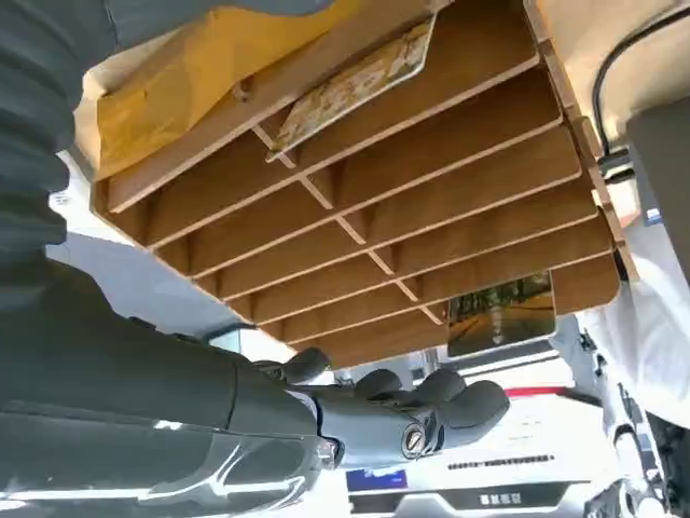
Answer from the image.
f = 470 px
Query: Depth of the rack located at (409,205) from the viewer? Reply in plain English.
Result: It's 21.0 centimetres away.
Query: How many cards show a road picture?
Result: Just one
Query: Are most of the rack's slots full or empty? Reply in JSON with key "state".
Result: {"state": "empty"}
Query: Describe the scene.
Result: A brown wooden rack with rows of open slots is seen at a tilted angle, holding a few flat items, including an orange-tan sheet and a card with a road picture. Dark grey robot arm and hand parts fill the left and lower part of the view. Behind them is a bright room with white equipment.
